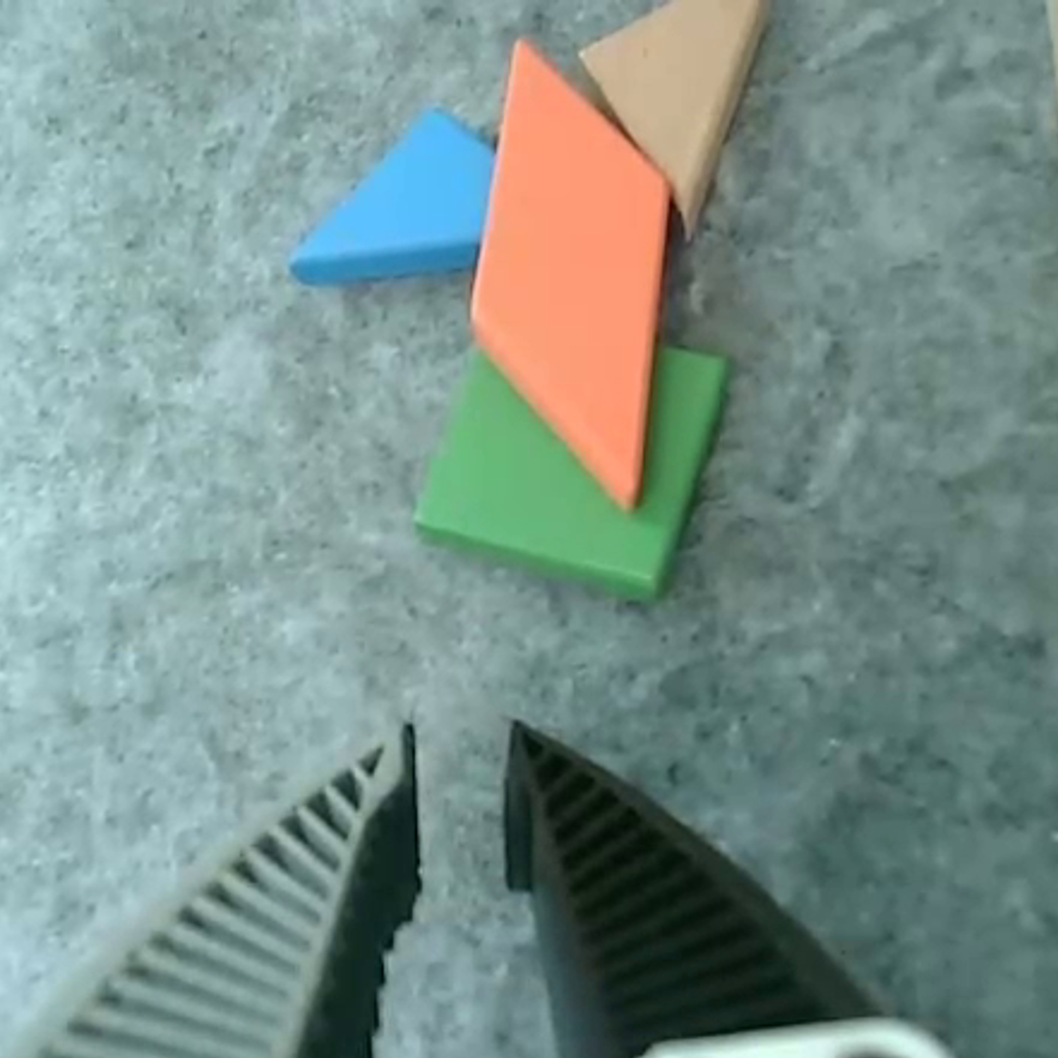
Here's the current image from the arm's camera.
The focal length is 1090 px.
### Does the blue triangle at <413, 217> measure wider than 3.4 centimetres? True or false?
False

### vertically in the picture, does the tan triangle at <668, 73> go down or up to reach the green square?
Down

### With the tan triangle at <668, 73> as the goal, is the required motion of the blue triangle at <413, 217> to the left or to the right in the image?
Right

